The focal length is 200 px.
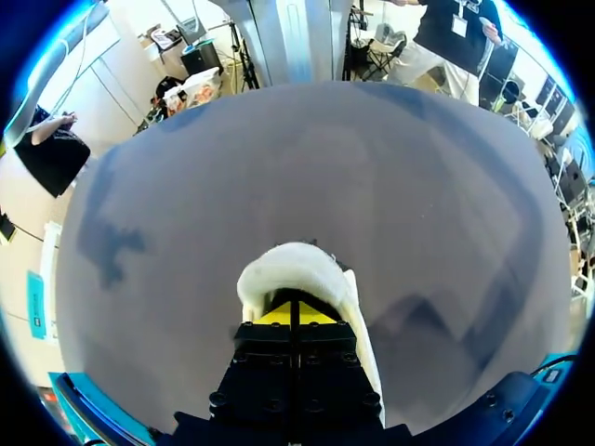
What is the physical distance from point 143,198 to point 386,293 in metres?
0.377

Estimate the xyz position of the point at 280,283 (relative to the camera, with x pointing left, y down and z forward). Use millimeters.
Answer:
(6, 22, 75)

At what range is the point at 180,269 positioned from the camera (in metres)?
0.207

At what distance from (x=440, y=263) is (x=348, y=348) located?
0.173 meters

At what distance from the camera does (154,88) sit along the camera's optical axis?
1.550 m

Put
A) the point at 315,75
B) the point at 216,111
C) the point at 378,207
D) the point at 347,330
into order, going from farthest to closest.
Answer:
the point at 315,75, the point at 216,111, the point at 378,207, the point at 347,330

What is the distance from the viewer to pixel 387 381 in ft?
0.455

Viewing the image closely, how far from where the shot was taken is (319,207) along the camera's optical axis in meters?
0.213

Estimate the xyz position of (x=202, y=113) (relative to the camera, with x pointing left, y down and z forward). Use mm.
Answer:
(187, -227, 313)

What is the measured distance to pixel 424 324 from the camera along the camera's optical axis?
15.4cm

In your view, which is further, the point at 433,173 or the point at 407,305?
the point at 433,173

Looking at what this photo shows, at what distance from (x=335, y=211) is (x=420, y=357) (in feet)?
0.624

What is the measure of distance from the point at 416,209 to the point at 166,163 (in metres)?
0.383

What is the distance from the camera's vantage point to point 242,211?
0.731 feet

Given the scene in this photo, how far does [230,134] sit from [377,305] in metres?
0.309

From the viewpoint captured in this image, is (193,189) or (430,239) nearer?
(430,239)

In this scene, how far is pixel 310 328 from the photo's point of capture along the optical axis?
0.079 meters

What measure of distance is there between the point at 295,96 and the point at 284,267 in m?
0.329

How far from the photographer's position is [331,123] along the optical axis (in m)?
0.257

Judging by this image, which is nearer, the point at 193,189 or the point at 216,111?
the point at 193,189

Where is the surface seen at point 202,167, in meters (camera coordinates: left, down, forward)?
(0.138, -0.088, 0.257)

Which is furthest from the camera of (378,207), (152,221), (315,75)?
(315,75)

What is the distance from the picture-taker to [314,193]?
219mm
